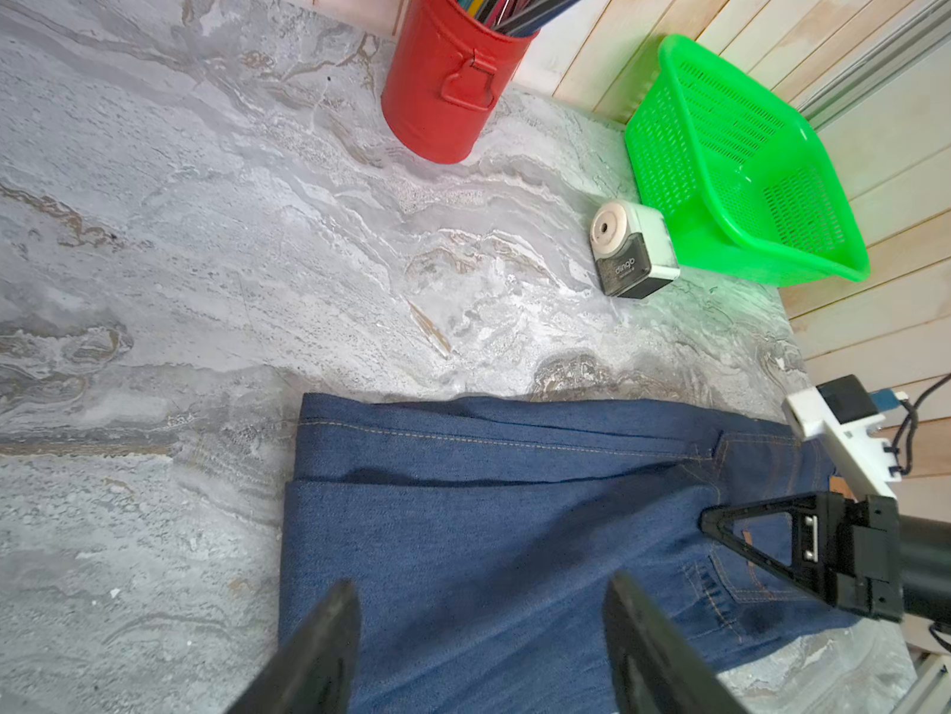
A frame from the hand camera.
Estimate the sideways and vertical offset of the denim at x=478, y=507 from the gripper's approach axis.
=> 3 mm to the left, 112 mm down
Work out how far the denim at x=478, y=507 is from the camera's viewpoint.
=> 268 mm
